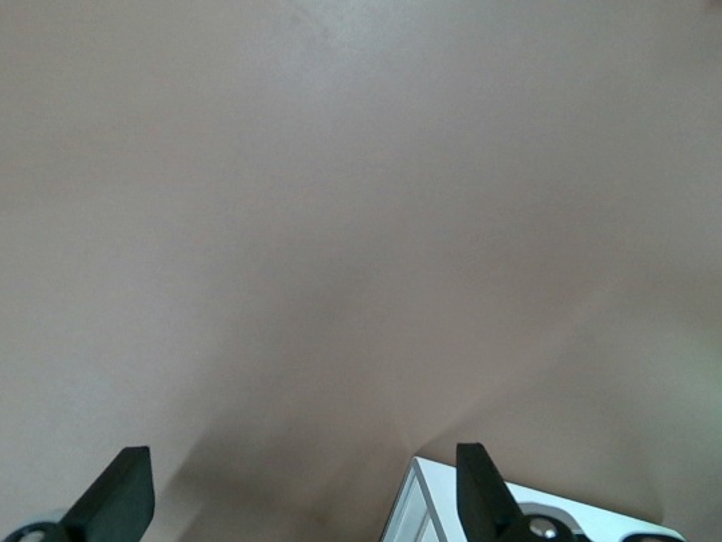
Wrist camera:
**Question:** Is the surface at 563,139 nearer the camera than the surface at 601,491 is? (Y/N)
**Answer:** Y

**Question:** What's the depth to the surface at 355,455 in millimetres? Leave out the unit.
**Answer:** 602

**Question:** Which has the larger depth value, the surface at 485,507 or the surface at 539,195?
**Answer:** surface at 539,195

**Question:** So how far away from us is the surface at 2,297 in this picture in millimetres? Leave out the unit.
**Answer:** 523

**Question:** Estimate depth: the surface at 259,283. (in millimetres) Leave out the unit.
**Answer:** 547

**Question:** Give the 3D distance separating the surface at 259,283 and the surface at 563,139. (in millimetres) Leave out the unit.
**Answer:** 353

